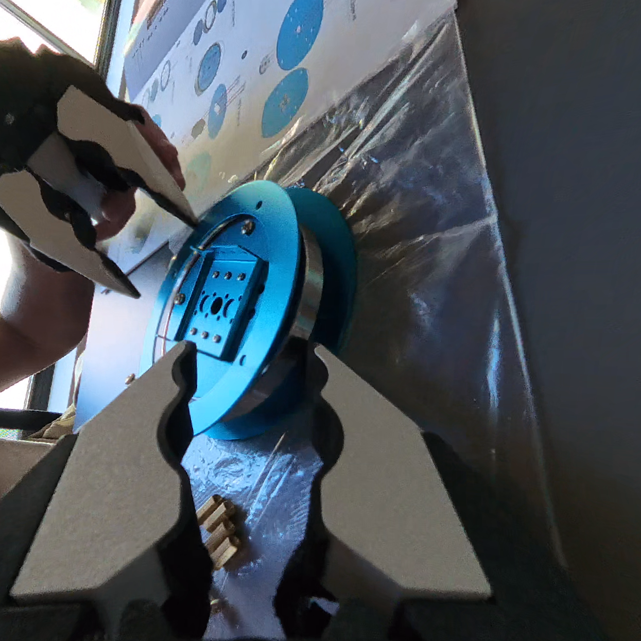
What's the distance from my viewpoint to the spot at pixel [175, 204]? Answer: 22.0 cm.
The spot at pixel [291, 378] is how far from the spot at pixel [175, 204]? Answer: 12.3 cm.
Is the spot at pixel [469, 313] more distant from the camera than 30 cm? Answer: No.
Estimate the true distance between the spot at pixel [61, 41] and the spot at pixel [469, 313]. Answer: 307.4 cm.
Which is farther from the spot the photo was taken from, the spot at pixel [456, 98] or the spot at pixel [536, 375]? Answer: The spot at pixel [456, 98].
